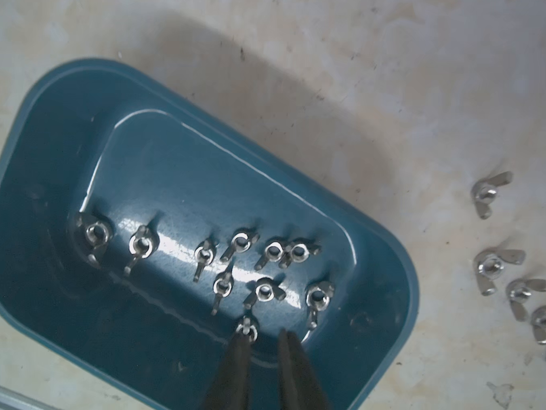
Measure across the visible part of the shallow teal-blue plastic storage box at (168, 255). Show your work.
Real span ≈ 25.2 cm
Edges: (2, 153), (375, 384)
Span in the image = √((375 - 2)² + (384 - 153)²) = 439 px
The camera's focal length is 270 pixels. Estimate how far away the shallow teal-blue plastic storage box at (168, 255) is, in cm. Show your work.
Depth = focal length · real span / span in the image = 270 · 25.2 / 439 = 15.5 cm
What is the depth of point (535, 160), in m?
0.199
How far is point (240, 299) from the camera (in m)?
0.223
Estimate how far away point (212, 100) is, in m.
0.204
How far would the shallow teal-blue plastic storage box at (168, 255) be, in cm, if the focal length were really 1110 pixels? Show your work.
Depth = focal length · real span / span in the image = 1110 · 25.2 / 439 = 63.7 cm
